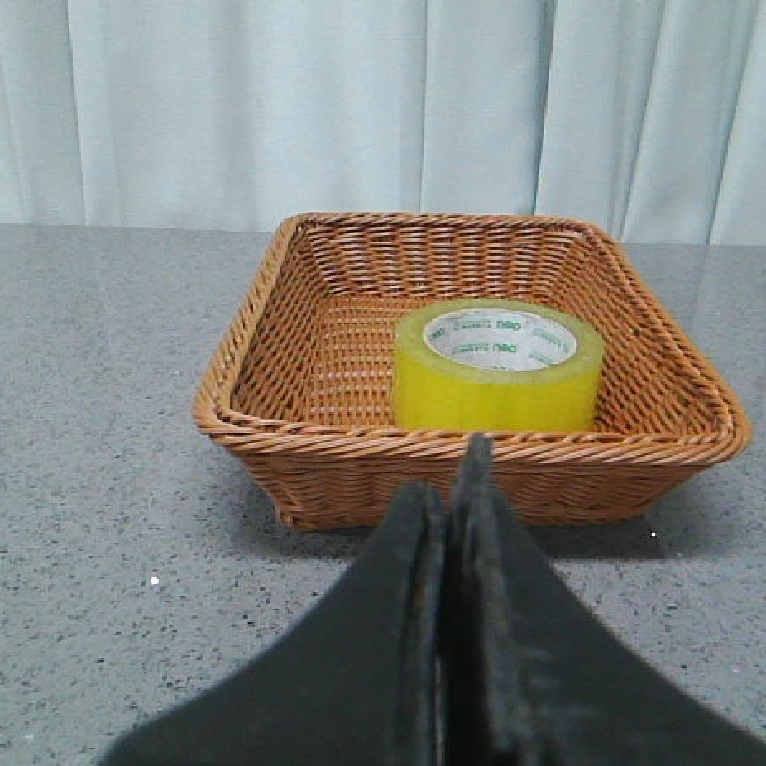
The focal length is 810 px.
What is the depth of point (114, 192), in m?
0.764
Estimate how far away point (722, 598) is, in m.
0.350
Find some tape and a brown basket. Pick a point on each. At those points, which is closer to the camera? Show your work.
Tape: pixel (518, 373), depth ~ 39.0 cm
Brown basket: pixel (292, 397), depth ~ 45.1 cm
Depths: 39.0 < 45.1
Closer to the camera: tape
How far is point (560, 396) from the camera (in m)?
0.388
